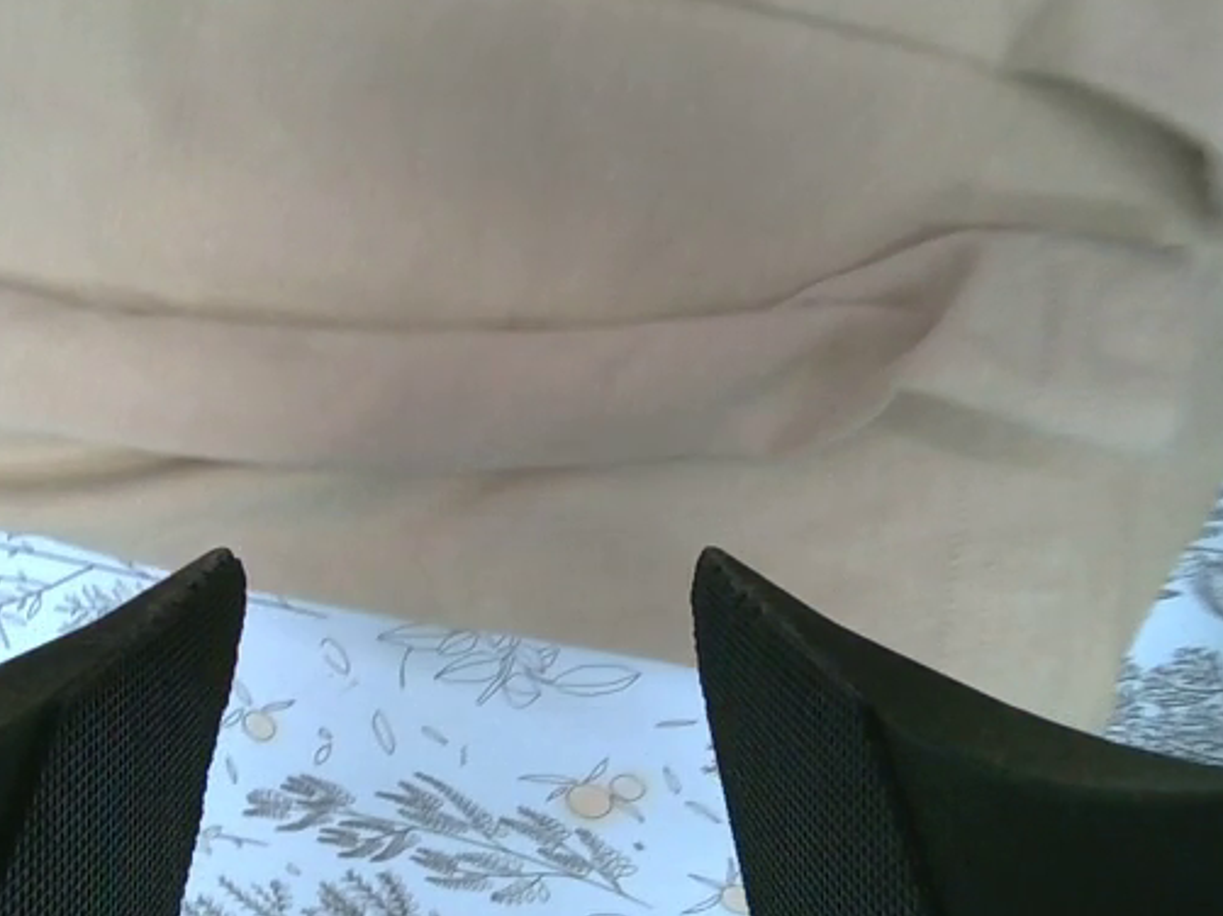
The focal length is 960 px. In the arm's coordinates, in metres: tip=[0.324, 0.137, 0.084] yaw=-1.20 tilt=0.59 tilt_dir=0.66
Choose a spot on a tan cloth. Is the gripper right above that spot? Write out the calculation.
Tan cloth: pixel (464, 237)
Where the gripper would land: (527, 440)
Offset right in the image: about -0.014 m
Offset up in the image: about 0.044 m
Image right, in the arm's axes = (cos(yaw), sin(yaw)) = (cos(-1.20), sin(-1.20)) = (0.362, -0.932)
Image up, in the arm's axes = (-sin(yaw), cos(yaw)) = (0.932, 0.362)
Move = offset right * image right + offset up * image up = -0.014 * (0.362, -0.932) + 0.044 * (0.932, 0.362) = (0.036, 0.029) m
Target = tip + move = (0.324, 0.137) + (0.036, 0.029) = (0.360, 0.166) m
Distance to move = sqrt(0.036^2 + 0.029^2) = 0.046 m
Lined up (within 0.02 m)? 0.046 >= 0.02, so no
